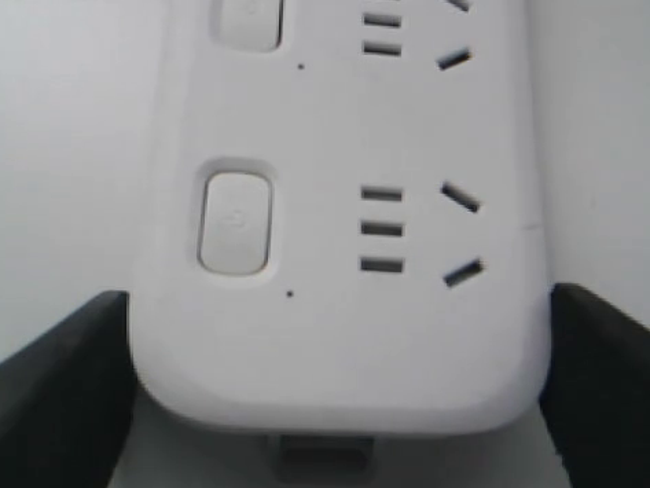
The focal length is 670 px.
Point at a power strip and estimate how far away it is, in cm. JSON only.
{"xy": [342, 263], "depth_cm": 11.3}
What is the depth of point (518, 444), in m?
0.137
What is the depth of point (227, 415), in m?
0.104
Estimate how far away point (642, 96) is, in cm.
16.8
